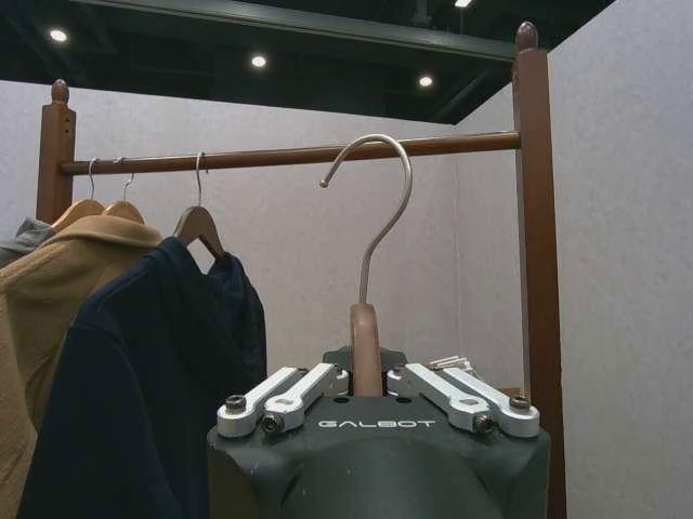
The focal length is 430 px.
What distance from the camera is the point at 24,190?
79.74 inches

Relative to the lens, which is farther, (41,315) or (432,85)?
(432,85)

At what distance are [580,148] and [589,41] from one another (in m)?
0.38

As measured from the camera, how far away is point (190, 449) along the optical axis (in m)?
0.51

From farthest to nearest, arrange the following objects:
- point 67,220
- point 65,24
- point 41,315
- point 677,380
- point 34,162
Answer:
point 65,24 > point 34,162 > point 677,380 > point 67,220 > point 41,315

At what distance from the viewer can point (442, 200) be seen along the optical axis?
7.963 ft

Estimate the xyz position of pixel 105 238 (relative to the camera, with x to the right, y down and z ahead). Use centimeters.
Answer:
(-33.2, -3.3, 59.3)

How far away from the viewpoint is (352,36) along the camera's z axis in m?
3.81

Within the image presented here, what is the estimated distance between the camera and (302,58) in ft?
17.75

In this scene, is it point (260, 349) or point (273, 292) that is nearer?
point (260, 349)

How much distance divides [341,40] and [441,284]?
329.9cm

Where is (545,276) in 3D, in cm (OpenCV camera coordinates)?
(25.3, 1.8, 52.6)

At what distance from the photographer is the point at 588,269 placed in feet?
4.96

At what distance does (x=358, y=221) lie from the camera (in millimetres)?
2334

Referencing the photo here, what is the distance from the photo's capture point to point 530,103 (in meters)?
0.55

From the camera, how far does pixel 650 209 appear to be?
128.5cm

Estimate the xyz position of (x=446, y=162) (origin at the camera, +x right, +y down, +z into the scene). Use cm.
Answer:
(59.4, -56.4, 240.1)

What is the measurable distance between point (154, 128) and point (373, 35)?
2.51 m

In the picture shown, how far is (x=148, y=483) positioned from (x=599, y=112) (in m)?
1.69

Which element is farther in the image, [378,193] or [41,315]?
[378,193]

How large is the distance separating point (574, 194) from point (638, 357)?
0.62m

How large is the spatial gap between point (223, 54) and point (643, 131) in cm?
510.4

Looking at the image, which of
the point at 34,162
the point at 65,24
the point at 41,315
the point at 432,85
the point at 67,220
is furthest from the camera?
the point at 432,85
